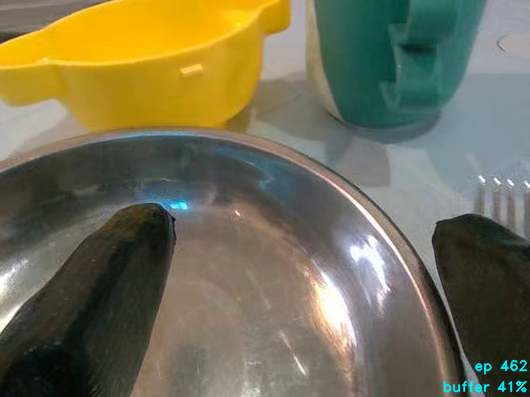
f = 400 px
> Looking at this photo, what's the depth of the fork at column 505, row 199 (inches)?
6.3 inches
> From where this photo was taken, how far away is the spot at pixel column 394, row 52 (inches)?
6.1 inches
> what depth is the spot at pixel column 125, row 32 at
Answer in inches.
9.0 inches
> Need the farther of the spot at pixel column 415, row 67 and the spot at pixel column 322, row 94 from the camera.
the spot at pixel column 322, row 94
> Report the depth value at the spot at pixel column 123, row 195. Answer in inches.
6.3 inches
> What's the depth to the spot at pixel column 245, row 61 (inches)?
7.0 inches
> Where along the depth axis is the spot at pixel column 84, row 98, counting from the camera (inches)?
6.4 inches
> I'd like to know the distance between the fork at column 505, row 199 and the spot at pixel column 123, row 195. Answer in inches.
6.0 inches
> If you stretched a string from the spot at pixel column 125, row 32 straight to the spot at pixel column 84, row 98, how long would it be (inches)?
3.4 inches
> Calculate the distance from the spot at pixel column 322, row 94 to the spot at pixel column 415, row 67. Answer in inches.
2.6 inches
